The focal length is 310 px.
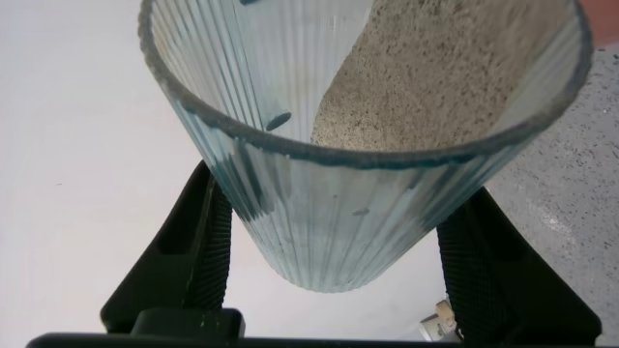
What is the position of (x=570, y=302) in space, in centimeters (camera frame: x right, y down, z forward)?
(5.8, 2.8, 6.8)

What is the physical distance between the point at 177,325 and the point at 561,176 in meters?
0.303

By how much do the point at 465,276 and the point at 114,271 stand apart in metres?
0.538

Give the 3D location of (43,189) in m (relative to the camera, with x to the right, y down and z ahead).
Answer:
(-0.307, 0.020, 0.364)

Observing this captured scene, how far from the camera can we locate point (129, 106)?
1.112 ft

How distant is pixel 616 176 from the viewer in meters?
0.204

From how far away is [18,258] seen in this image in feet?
1.359

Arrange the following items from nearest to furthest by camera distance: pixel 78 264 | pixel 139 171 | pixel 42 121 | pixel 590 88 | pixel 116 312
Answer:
pixel 116 312 < pixel 590 88 < pixel 42 121 < pixel 139 171 < pixel 78 264

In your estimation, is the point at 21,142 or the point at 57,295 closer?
the point at 21,142

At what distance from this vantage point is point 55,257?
1.420 ft

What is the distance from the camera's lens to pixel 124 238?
0.451 meters

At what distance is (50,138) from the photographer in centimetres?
33.1

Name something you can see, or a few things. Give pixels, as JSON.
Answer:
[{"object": "cup", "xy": [358, 144]}]

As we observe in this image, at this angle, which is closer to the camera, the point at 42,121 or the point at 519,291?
the point at 519,291

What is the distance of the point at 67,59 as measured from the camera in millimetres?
292

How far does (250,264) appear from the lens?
0.529 meters

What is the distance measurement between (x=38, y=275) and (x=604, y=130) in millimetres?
645

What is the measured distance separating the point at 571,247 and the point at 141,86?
0.453 metres
